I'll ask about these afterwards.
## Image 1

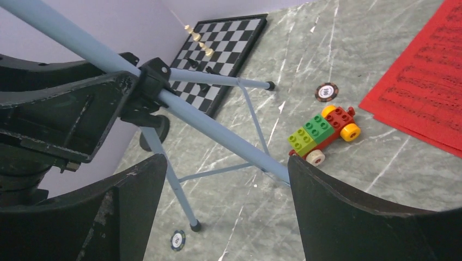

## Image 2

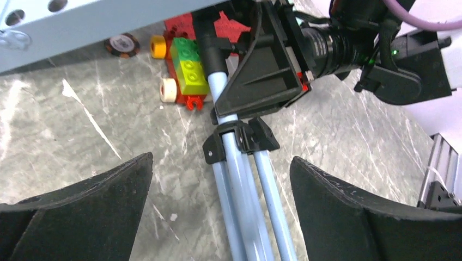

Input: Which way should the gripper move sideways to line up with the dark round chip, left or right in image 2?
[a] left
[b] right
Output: [a]
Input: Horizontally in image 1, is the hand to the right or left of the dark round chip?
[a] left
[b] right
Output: [a]
